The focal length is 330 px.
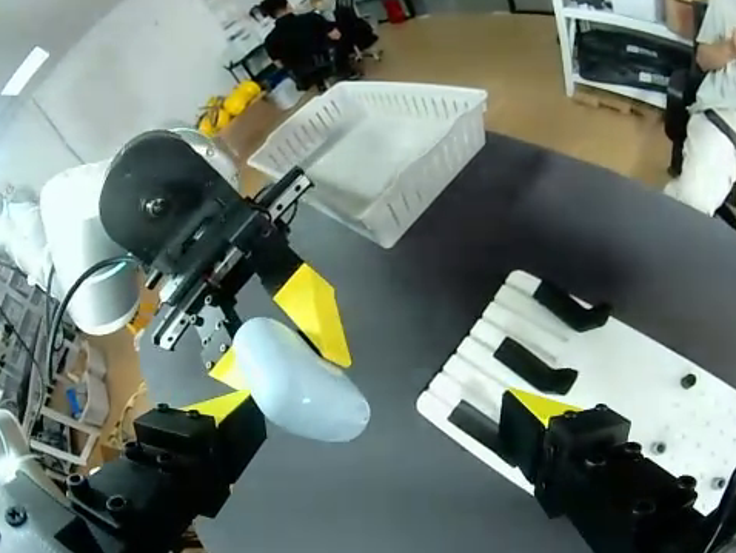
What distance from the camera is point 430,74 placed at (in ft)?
7.03

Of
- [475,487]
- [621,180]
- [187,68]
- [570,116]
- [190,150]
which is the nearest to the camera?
[190,150]

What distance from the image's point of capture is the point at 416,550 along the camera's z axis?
0.645 feet

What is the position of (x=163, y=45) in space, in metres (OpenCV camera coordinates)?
(-2.305, -2.520, 2.363)

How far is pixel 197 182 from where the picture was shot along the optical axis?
0.15 meters

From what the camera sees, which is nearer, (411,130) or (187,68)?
(411,130)

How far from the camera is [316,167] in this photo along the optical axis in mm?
551

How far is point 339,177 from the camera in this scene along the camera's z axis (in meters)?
0.50

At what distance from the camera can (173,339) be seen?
172 millimetres

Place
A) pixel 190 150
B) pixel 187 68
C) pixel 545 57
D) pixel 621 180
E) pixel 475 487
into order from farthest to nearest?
pixel 187 68
pixel 545 57
pixel 621 180
pixel 475 487
pixel 190 150

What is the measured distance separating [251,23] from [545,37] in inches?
125.43

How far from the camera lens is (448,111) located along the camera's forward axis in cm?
41.7

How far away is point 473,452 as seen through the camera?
0.22m

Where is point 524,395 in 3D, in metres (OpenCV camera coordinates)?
(0.050, 0.038, 0.091)

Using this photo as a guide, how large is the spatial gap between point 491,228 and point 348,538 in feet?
1.13

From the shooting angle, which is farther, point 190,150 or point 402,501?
point 402,501

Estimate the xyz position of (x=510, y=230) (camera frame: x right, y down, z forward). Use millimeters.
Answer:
(150, -50, 320)

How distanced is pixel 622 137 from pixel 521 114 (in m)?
0.58

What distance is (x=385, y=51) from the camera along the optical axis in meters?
2.85

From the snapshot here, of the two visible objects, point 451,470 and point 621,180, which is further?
point 621,180

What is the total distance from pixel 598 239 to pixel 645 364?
0.448ft

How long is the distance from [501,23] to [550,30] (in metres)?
0.57

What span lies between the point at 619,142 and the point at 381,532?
1.75 metres
